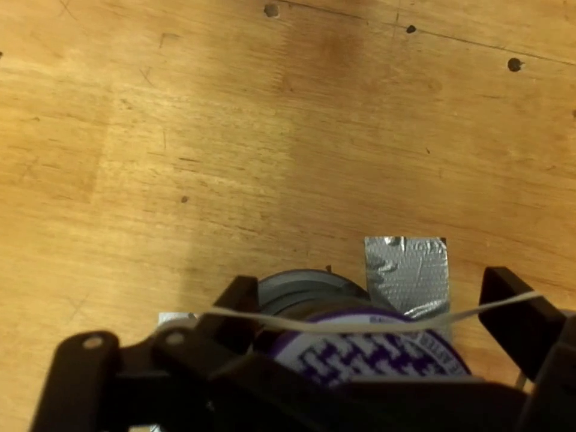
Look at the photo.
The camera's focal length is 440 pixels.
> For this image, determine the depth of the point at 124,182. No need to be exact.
26 centimetres.
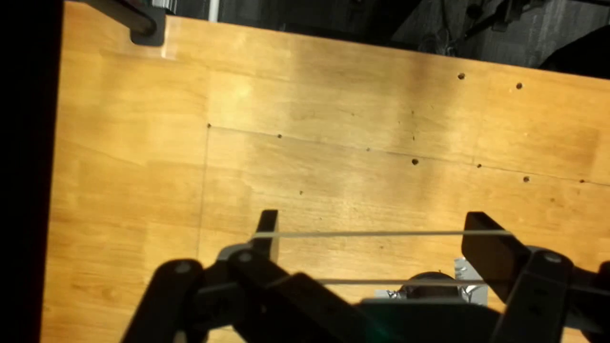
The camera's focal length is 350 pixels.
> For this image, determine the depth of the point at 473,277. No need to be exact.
52 centimetres.
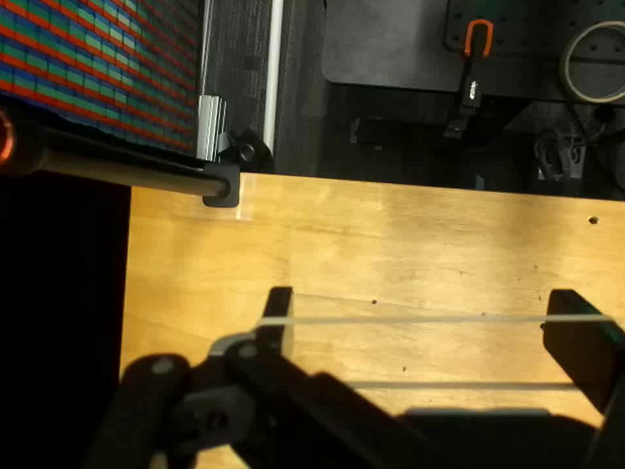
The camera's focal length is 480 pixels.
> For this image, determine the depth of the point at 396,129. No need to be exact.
140 centimetres.
